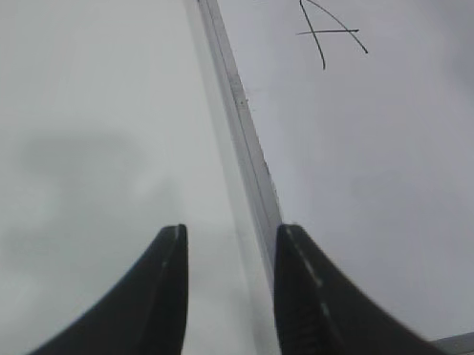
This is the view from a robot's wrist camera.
The gap between the jaw tips and the board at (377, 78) is about 38.7 cm.
